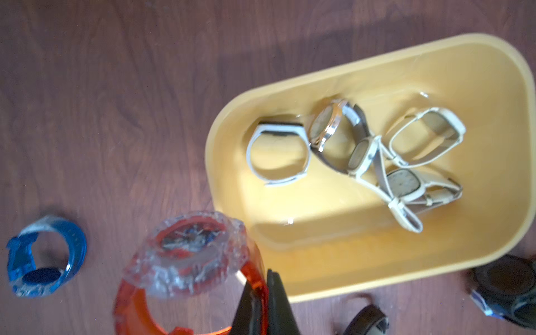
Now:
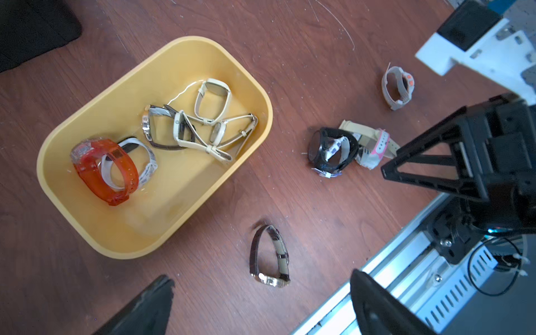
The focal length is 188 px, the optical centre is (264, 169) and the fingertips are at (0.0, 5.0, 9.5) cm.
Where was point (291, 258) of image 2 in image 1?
out of view
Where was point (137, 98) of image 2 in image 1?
[345, 85]
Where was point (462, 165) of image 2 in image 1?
out of view
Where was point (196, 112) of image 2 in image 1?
[392, 141]
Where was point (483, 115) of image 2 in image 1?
out of view
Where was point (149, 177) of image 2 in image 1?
[291, 182]
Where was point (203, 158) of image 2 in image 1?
[363, 195]
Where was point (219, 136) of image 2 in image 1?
[412, 196]
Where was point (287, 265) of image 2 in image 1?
out of view
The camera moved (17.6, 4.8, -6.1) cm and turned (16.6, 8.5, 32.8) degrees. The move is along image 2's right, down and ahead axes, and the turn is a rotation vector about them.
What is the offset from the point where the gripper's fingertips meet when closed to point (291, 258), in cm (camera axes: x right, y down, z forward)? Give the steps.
Match in image 1: out of view, so can't triangulate
Depth: about 26.5 cm
Right of the camera: about 3.8 cm
Down from the camera: about 11.7 cm
Offset = (right, down, depth) - fingertips = (3.8, 11.7, 26.5) - (0.0, 5.0, 9.5) = (3.8, 6.7, 17.0) cm
Between the fingers? no
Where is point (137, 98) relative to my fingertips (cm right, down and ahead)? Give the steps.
Match in image 1: (345, 85)
Lens distortion: small
With the camera's turn undone = (345, 85) rotated by (-16.6, -8.5, -32.8) degrees = (273, 125)
Shift in x = 273 - 137 = 136 px
Pixels from centre = 273 - 264 = 9 px
Depth = (focal length * move right - pixels from centre * move ahead) / shift = (188 * 17.6 - 9 * (-6.1)) / 136 = (3308.8 - (-54.9)) / 136 = 3363.7 / 136 = 24.7 cm
Right of the camera: about -16.8 cm
Down from the camera: about -8.9 cm
Offset = (right, down, depth) - fingertips = (-16.8, -8.9, 24.7) - (0.0, 5.0, 9.5) = (-16.8, -13.9, 15.2) cm
Between the fingers? no
